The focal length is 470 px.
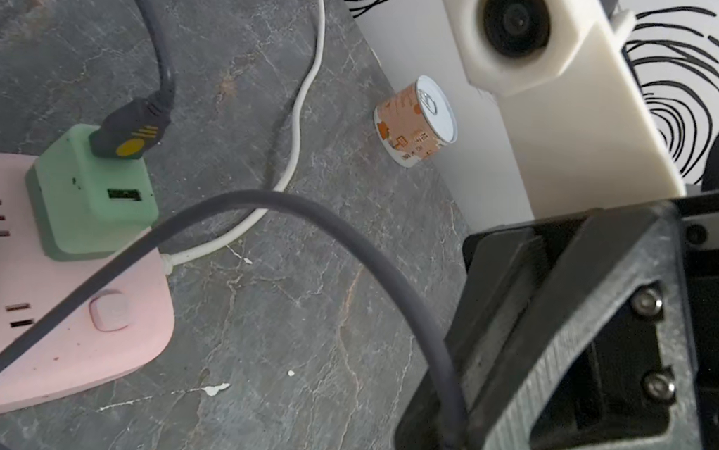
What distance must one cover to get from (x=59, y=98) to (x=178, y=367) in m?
0.150

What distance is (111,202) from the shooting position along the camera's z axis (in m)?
0.213

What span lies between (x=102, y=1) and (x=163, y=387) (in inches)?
8.96

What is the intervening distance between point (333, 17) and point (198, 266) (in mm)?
343

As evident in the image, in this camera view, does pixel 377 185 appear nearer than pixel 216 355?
No

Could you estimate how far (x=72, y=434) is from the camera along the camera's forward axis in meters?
0.239

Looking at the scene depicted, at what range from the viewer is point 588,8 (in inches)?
4.45

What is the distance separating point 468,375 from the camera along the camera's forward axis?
9.9 cm

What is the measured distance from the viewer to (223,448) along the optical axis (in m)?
0.283

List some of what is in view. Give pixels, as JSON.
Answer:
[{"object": "grey cable", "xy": [257, 194]}]

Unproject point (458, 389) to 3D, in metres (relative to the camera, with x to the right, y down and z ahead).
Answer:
(0.020, 0.031, 0.090)

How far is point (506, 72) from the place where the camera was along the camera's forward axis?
0.126 metres

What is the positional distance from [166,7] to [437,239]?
0.324m

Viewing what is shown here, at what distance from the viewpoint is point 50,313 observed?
0.717 ft

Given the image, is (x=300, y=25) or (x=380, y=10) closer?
(x=300, y=25)

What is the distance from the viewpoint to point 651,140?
0.118 meters

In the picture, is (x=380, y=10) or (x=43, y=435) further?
(x=380, y=10)

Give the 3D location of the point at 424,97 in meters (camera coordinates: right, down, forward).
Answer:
(0.075, -0.127, 0.515)
